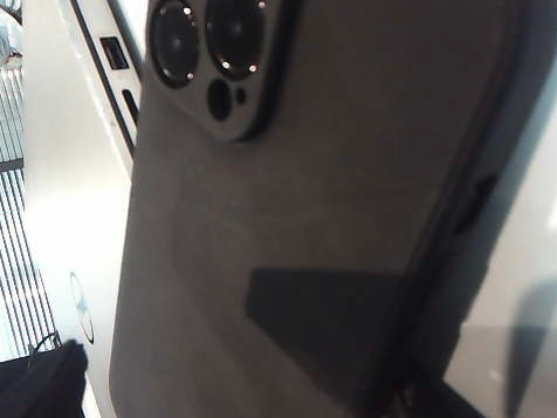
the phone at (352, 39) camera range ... 7.0 cm
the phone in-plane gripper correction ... Right by 1.7 cm; up by 5.8 cm
